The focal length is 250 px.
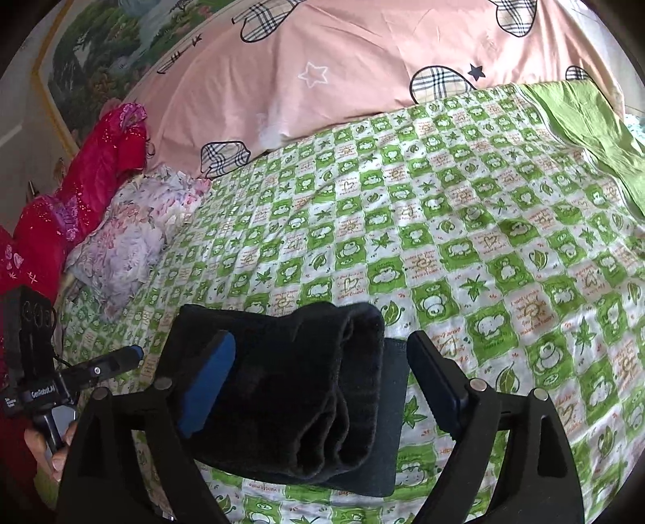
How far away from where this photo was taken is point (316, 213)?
0.378m

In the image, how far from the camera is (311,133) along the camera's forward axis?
1.598 ft

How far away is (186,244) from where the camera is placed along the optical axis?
48.3cm

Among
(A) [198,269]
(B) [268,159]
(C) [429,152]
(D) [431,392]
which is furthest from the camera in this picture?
(B) [268,159]

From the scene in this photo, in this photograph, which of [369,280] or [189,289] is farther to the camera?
[189,289]

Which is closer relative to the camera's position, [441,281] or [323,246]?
[441,281]

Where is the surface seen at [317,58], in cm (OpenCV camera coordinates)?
(-0.6, -42.3, 37.3)

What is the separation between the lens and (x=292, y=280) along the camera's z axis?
30.6 cm

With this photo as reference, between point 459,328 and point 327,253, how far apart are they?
0.597ft

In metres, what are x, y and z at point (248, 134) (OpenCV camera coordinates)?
(-0.169, -0.313, 0.514)

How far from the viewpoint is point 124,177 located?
1.836 feet

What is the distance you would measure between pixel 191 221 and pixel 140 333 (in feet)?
0.999

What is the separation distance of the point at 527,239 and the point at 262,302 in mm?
317

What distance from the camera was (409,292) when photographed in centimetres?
22.7

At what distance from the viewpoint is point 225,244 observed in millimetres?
422

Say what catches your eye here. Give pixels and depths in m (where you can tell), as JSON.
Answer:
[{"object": "pants", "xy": [298, 387]}, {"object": "framed painting", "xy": [101, 61]}, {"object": "red garment", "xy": [93, 181]}, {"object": "floral pillow", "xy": [129, 234], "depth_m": 0.487}]

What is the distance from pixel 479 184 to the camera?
27.7 centimetres

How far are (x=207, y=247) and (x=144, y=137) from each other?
1.503 ft
